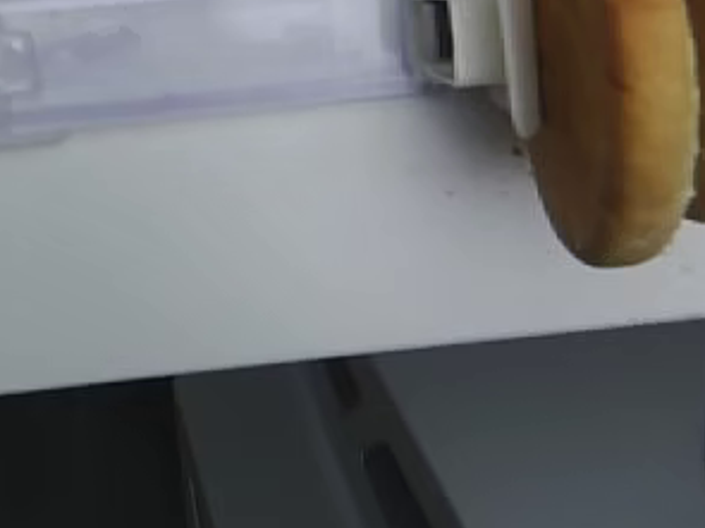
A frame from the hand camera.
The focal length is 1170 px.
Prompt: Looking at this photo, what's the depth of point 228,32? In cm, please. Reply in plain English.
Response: Point 228,32 is at a depth of 27.4 centimetres.

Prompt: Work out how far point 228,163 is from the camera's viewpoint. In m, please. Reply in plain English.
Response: Along the camera's viewing axis, point 228,163 is 0.283 metres out.

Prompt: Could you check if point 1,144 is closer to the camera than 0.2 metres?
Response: no

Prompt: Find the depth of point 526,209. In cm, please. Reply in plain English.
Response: The camera sees point 526,209 at a depth of 29.8 centimetres.

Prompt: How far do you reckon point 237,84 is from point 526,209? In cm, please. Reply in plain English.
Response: The segment joining point 237,84 and point 526,209 has a length of 8.0 centimetres.

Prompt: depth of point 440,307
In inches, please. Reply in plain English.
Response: Along the camera's viewing axis, point 440,307 is 11.9 inches out.

